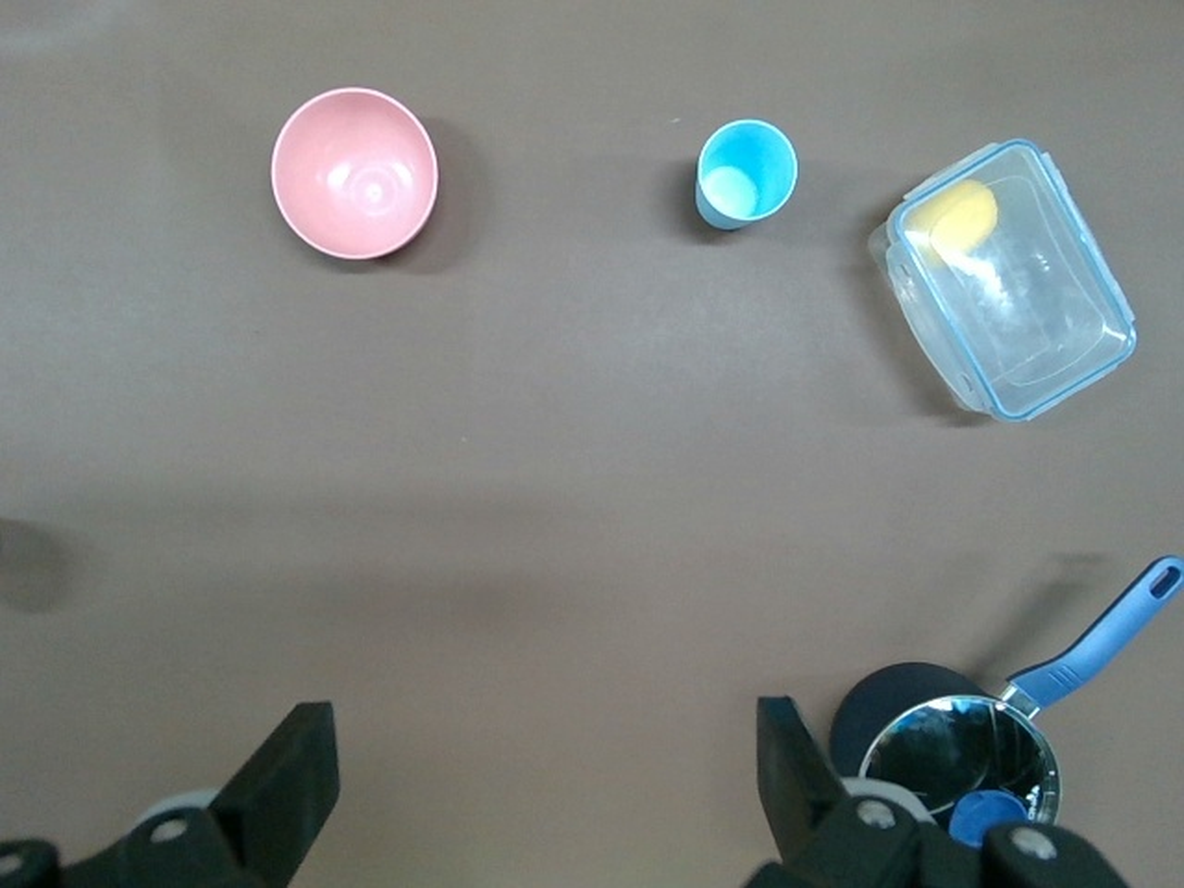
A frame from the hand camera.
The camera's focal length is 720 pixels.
<question>Express the location of the brighter blue cup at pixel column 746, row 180 relative to the camera as a 3D vector in inches, with the axes being x forward, y left, z up.</question>
<answer>(24.3, -5.1, 9.1)</answer>
